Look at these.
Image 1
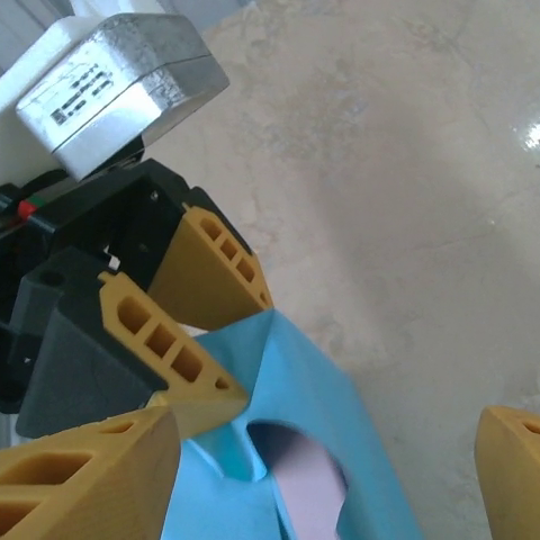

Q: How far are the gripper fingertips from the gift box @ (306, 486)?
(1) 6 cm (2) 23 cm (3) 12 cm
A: (1)
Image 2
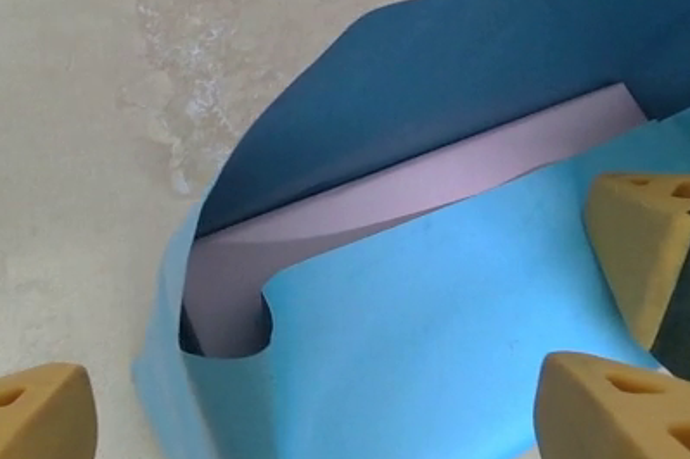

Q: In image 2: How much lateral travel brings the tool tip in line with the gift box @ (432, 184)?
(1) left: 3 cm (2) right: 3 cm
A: (2)
